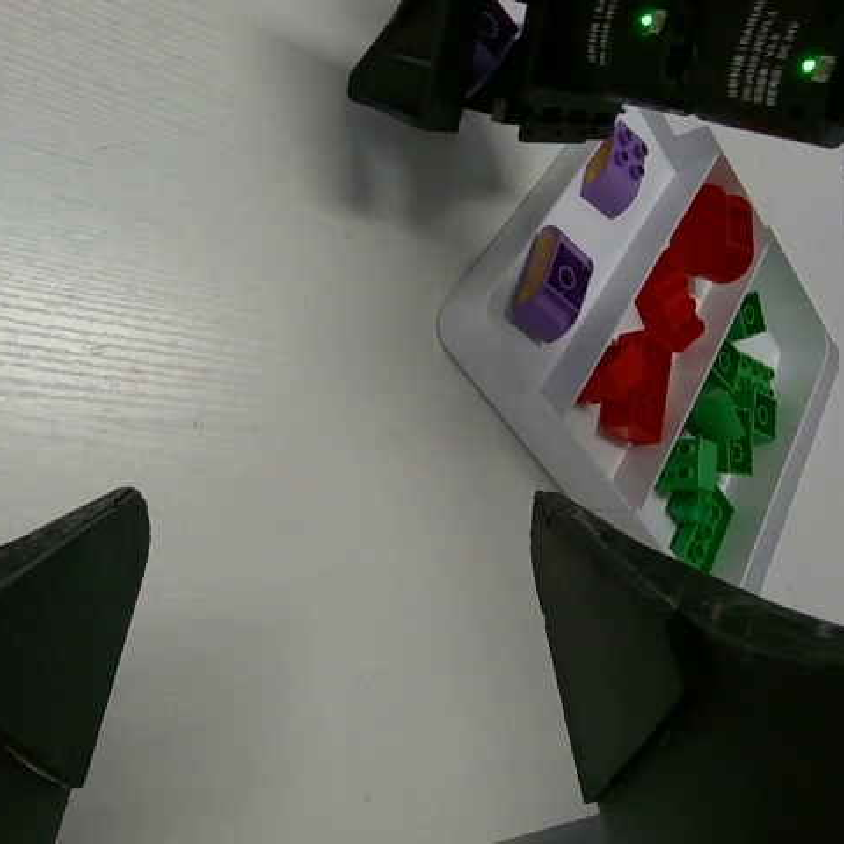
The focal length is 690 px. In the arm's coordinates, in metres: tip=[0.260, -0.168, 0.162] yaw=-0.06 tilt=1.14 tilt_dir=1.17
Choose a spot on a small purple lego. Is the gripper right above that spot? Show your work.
Small purple lego: pixel (498, 27)
Going straight down, the gripper lands at: (126, 516)
Offset right in the image ≈ 0.110 m
Offset up in the image ≈ 0.199 m
Image right, in the arm's axes = (cos(yaw), sin(yaw)) = (cos(-0.06), sin(-0.06)) = (0.998, -0.060)
Image up, in the arm's axes = (-sin(yaw), cos(yaw)) = (0.060, 0.998)
Move = offset right · image right + offset up · image up = 0.110 · (0.998, -0.060) + 0.199 · (0.060, 0.998) = (0.122, 0.192) m
Goal = tip + move = (0.260, -0.168) + (0.122, 0.192) = (0.382, 0.024) m
Distance to move = √(0.122² + 0.192²) = 0.227 m
Lined up (within 0.02 m)? 0.227 ≥ 0.02, so no
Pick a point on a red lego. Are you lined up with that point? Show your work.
Red lego: pixel (633, 417)
Going straight down, the gripper lands at: (126, 516)
Offset right in the image ≈ 0.285 m
Offset up in the image ≈ 0.061 m
Image right, in the arm's axes = (cos(yaw), sin(yaw)) = (cos(-0.06), sin(-0.06)) = (0.998, -0.060)
Image up, in the arm's axes = (-sin(yaw), cos(yaw)) = (0.060, 0.998)
Move = offset right · image right + offset up · image up = 0.285 · (0.998, -0.060) + 0.061 · (0.060, 0.998) = (0.288, 0.044) m
Goal = tip + move = (0.260, -0.168) + (0.288, 0.044) = (0.548, -0.124) m
Distance to move = √(0.288² + 0.044²) = 0.291 m
Lined up (within 0.02 m)? 0.291 ≥ 0.02, so no
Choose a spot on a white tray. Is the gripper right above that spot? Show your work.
White tray: pixel (482, 347)
Going straight down, the gripper lands at: (126, 516)
Offset right in the image ≈ 0.159 m
Offset up in the image ≈ 0.085 m
Image right, in the arm's axes = (cos(yaw), sin(yaw)) = (cos(-0.06), sin(-0.06)) = (0.998, -0.060)
Image up, in the arm's axes = (-sin(yaw), cos(yaw)) = (0.060, 0.998)
Move = offset right · image right + offset up · image up = 0.159 · (0.998, -0.060) + 0.085 · (0.060, 0.998) = (0.164, 0.075) m
Goal = tip + move = (0.260, -0.168) + (0.164, 0.075) = (0.424, -0.093) m
Distance to move = √(0.164² + 0.075²) = 0.180 m
Lined up (within 0.02 m)? 0.180 ≥ 0.02, so no
